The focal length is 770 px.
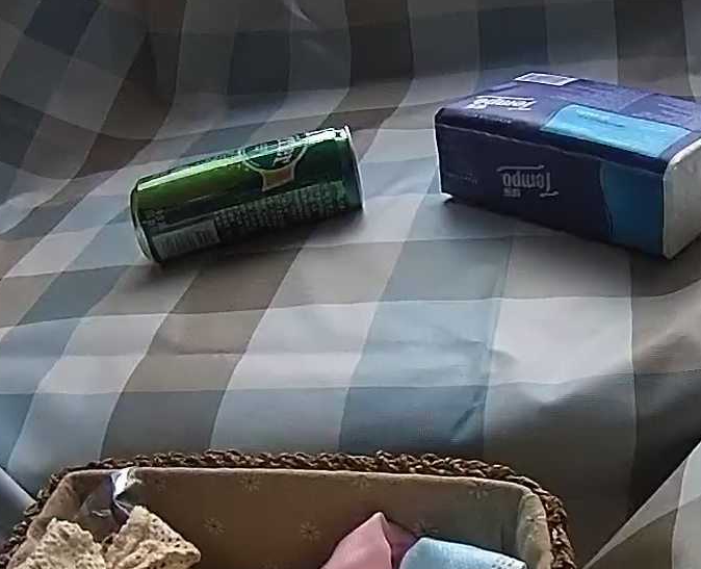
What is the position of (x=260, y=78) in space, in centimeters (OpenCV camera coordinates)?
(-9.5, -20.3, 75.2)

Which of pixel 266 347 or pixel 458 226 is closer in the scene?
pixel 266 347

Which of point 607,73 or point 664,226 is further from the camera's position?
point 607,73

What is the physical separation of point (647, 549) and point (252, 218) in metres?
0.309

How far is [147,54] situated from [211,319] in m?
0.455

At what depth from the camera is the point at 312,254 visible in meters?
0.453

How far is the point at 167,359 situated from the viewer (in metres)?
0.396

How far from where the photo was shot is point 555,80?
1.519 ft

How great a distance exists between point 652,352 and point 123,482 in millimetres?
232

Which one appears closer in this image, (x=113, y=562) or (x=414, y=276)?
(x=113, y=562)

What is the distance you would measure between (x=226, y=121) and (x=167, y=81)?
0.300 feet

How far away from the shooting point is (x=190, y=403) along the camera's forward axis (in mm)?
364

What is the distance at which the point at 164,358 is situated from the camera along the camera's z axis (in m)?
0.399

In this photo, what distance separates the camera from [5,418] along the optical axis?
398 mm

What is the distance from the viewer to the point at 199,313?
1.397 ft

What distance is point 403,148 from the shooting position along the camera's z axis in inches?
22.52

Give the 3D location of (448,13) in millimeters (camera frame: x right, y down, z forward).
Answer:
(79, -253, 692)

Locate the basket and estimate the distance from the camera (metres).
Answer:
[544, 550], 0.241 metres
